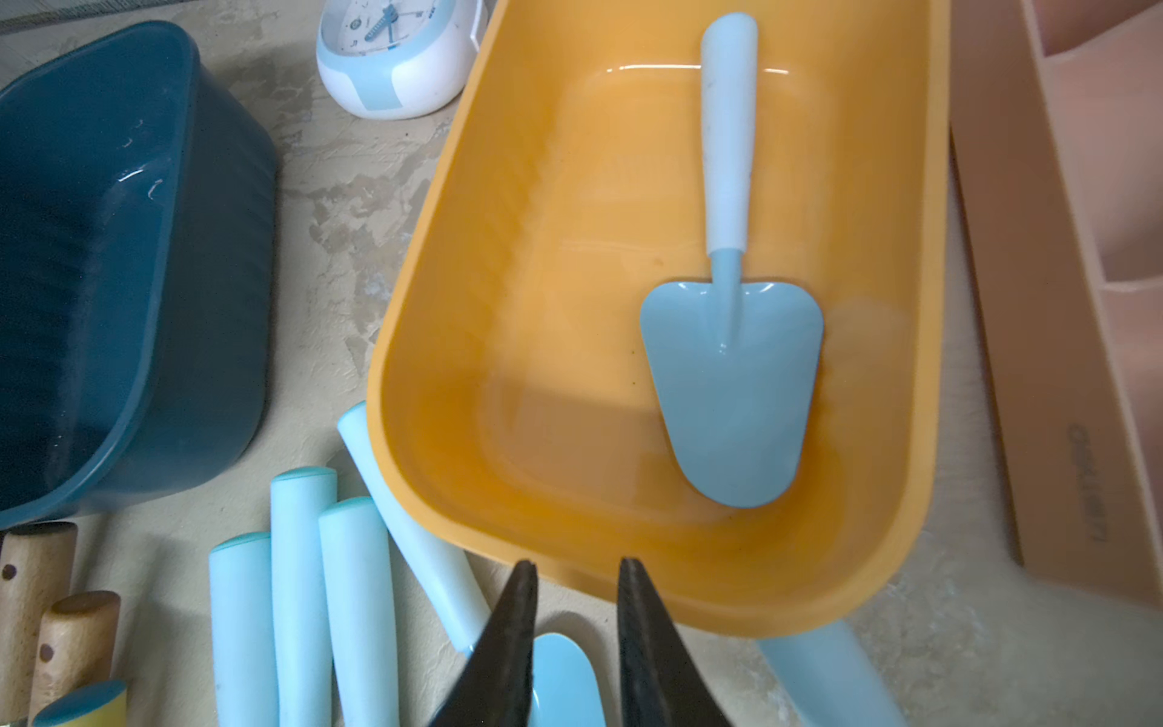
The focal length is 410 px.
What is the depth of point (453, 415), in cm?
17.3
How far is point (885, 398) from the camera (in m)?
0.120
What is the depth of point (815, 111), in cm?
19.8
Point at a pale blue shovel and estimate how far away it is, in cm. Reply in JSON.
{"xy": [733, 339], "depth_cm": 17.2}
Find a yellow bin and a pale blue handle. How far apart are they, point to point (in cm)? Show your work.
Yellow bin: at (523, 448), depth ≈ 18.6 cm
Pale blue handle: at (733, 34), depth ≈ 18.5 cm
Gap across the image ≈ 19.9 cm
Depth gap = 18.6 - 18.5 = 0.1 cm
Straight-line distance = √(gap across the image² + depth gap²) = √(19.9² + 0.1²) = 19.9 cm
